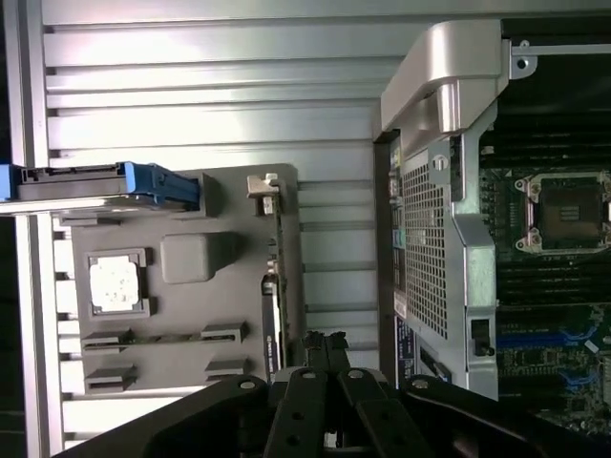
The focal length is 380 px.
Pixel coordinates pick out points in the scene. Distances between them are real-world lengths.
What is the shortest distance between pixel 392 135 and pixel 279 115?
0.371 feet

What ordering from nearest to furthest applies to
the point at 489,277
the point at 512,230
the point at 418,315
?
the point at 489,277
the point at 418,315
the point at 512,230

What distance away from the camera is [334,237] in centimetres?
36.7

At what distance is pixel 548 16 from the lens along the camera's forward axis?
360 millimetres

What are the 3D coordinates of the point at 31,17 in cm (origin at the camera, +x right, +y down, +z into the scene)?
(-26.7, -21.1, 36.3)

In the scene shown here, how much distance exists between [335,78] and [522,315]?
28.6 centimetres

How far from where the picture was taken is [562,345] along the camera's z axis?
0.350m

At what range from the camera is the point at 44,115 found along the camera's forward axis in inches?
14.35

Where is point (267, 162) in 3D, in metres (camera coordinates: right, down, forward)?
(-0.036, -0.069, 0.364)

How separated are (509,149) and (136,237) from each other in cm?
35.8

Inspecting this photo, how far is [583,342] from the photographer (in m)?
0.350

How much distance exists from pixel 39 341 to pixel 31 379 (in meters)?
0.038

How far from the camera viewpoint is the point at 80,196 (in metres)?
0.210

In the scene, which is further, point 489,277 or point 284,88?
point 284,88

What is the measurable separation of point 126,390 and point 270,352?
0.606 feet

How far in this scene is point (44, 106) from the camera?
1.196ft

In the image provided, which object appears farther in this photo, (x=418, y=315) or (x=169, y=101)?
(x=169, y=101)

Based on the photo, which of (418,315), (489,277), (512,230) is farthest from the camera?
(512,230)

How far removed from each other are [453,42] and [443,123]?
0.136 feet

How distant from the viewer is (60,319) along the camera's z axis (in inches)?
14.61

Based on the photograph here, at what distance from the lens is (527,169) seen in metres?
0.346

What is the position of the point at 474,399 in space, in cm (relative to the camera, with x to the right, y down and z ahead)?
(4.3, 4.2, 9.5)

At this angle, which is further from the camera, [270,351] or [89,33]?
[89,33]
